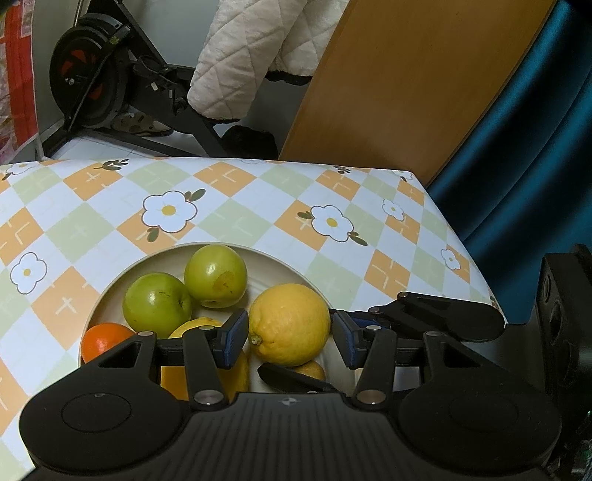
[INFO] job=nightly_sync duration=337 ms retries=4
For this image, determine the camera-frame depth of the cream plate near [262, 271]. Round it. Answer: 23 centimetres
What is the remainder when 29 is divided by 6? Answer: Five
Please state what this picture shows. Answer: A black gripper is positioned around a yellow fruit on a plate of assorted fruit, which rests on a table with a checked, flowered covering.
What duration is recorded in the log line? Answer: The recorded duration is 337 ms.
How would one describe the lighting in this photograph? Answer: Bright and fairly even
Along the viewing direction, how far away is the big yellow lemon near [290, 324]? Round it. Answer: 16 centimetres
